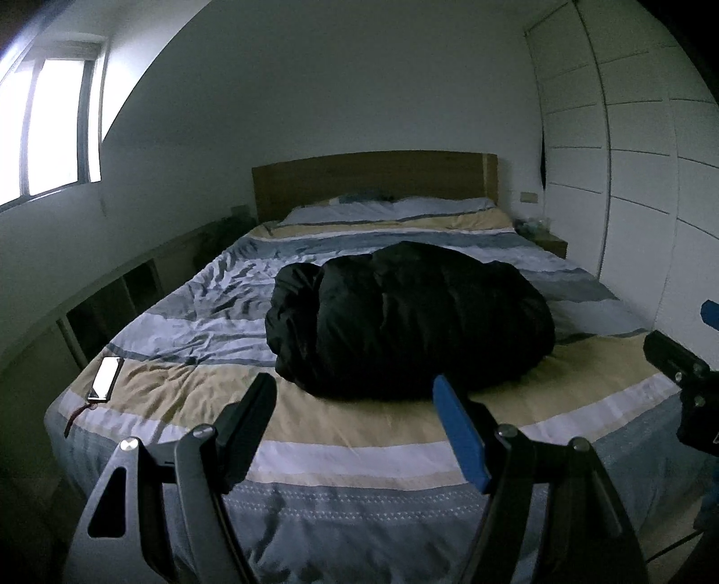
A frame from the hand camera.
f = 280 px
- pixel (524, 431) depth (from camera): 0.33 m.
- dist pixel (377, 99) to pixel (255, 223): 1.37 m.
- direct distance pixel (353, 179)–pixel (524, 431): 1.92 m.
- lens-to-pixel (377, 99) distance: 1.64 m.
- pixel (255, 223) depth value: 2.06 m.
